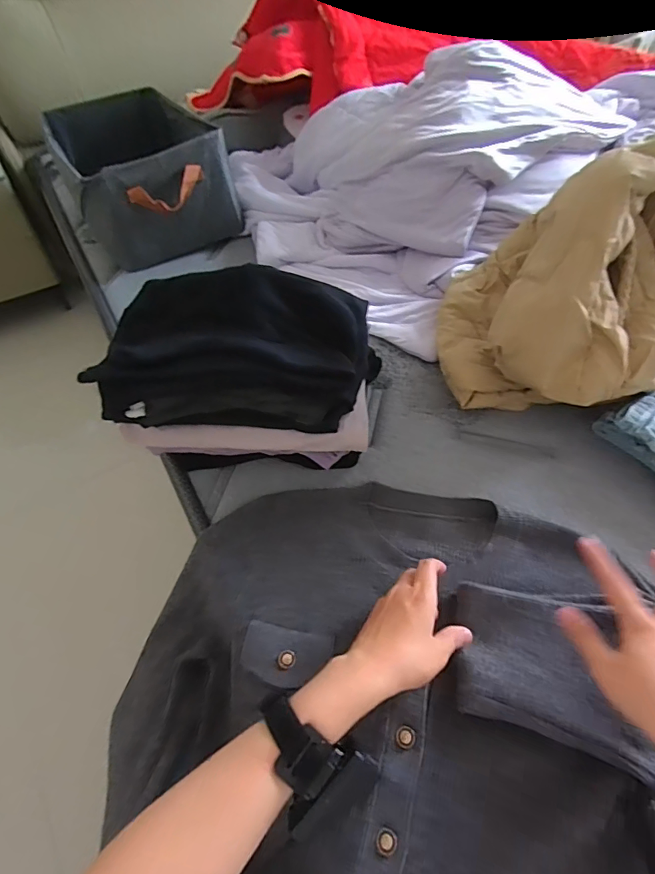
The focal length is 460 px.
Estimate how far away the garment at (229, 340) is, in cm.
53.7
